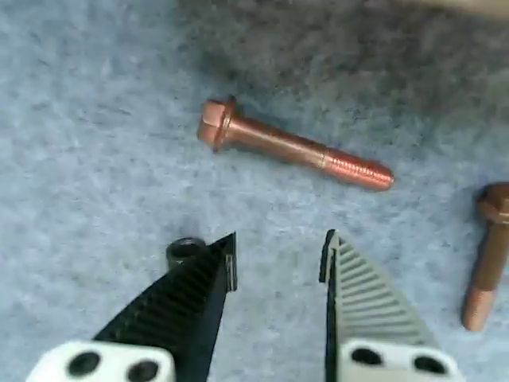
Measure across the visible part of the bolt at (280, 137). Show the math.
Physical span ≈ 6.3 cm
Endpoints: (201, 118), (377, 161)
Apparent span = √((377 − 201)² + (161 − 118)²) = 181 px
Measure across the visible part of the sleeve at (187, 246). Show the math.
Physical span ≈ 1.7 cm
Endpoints: (166, 258), (201, 239)
Apparent span = √((201 − 166)² + (258 − 239)²) = 40 px
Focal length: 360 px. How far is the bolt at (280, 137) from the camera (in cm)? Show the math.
Distance from the camera = focal length × physical span / apparent span = 360 × 6.3 / 181 = 12.5 cm
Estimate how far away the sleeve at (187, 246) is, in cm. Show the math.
Distance from the camera = focal length × physical span / apparent span = 360 × 1.7 / 40 = 15.3 cm
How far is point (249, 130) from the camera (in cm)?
12.2
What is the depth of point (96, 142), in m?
0.127
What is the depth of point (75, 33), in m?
0.110
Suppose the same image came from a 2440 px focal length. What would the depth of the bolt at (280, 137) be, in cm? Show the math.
Distance from the camera = focal length × physical span / apparent span = 2440 × 6.3 / 181 = 84.9 cm
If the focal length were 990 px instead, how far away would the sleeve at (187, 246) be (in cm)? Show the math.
Distance from the camera = focal length × physical span / apparent span = 990 × 1.7 / 40 = 42.1 cm
